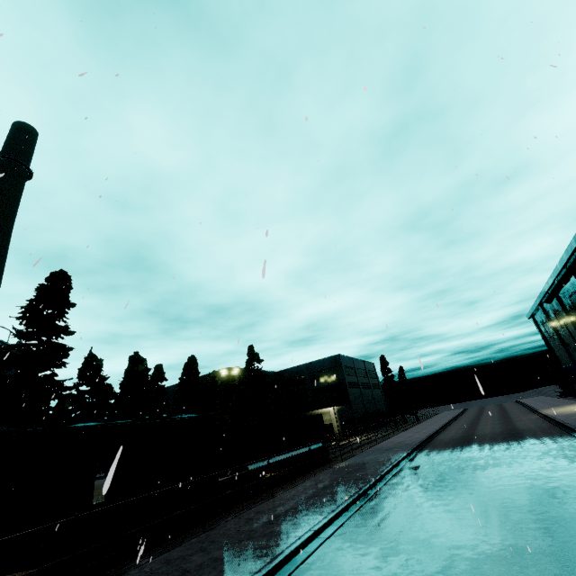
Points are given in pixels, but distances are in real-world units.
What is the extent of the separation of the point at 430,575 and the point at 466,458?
15.2 metres

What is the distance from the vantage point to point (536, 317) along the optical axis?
56250 millimetres

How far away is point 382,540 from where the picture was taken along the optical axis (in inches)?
372

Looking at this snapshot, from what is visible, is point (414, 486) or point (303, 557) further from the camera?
point (414, 486)

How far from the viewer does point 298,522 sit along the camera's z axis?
1177 cm

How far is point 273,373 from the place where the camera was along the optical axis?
66.0 metres

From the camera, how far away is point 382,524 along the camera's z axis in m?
10.8

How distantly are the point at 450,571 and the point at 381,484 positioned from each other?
9997mm

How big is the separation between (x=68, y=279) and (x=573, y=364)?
2678 inches

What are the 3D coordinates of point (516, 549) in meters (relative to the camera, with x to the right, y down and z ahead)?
(5.98, 6.86, 7.55)

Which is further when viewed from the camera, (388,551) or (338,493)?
(338,493)

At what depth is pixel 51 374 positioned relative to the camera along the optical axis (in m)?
19.4

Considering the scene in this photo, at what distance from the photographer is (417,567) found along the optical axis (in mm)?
7547

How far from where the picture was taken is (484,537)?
27.7 feet

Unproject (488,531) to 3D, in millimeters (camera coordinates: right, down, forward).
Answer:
(6106, 7423, 8781)

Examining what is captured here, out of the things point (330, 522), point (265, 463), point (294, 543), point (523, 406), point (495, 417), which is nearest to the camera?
point (294, 543)

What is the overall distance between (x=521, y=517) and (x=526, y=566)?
326 centimetres

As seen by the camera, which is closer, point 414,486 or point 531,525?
point 531,525

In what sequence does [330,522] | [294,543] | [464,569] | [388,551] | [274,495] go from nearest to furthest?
[464,569]
[388,551]
[294,543]
[330,522]
[274,495]

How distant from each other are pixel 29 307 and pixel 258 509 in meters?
20.6

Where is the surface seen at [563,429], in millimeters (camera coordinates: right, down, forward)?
(21685, 11143, 22641)

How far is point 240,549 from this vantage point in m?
10.1

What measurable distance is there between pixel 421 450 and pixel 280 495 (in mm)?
15038
